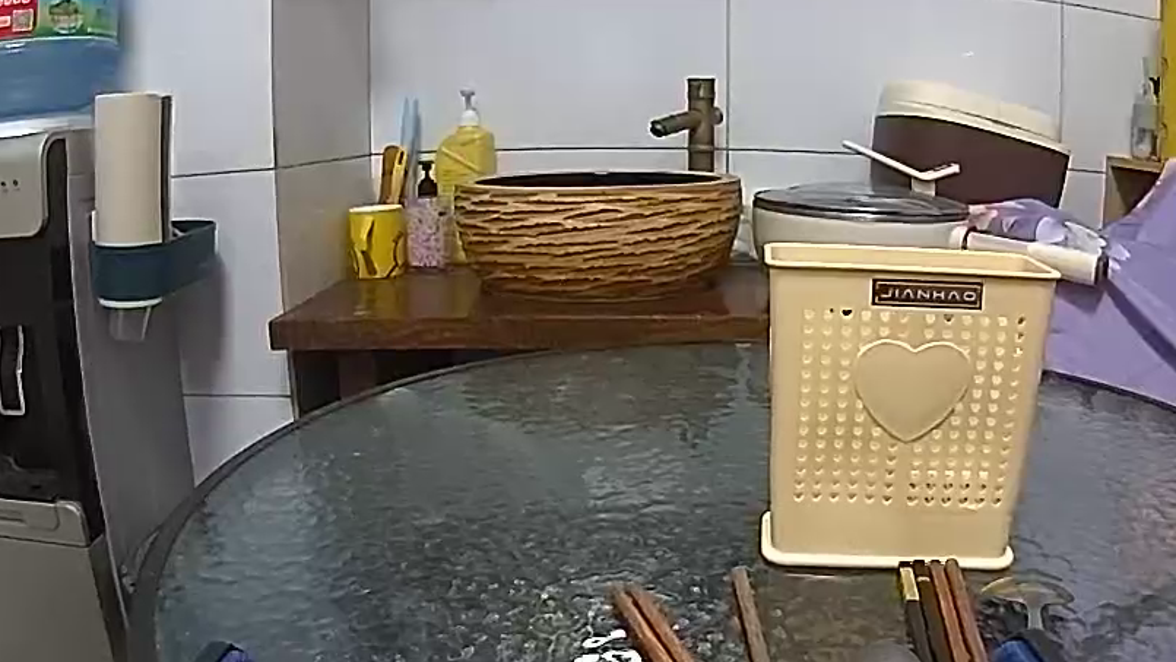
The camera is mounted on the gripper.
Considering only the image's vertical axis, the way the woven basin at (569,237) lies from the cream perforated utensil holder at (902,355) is up.
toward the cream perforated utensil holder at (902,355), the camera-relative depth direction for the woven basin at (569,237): closer
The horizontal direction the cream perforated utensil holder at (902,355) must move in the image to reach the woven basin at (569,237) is left.
